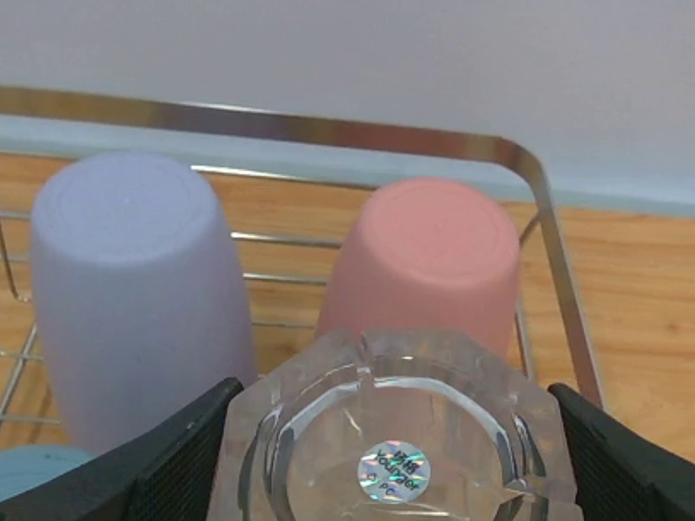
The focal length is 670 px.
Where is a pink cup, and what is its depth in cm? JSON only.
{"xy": [431, 251], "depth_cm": 20.1}
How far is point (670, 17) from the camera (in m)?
0.373
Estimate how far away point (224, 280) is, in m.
0.207
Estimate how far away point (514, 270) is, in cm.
20.8
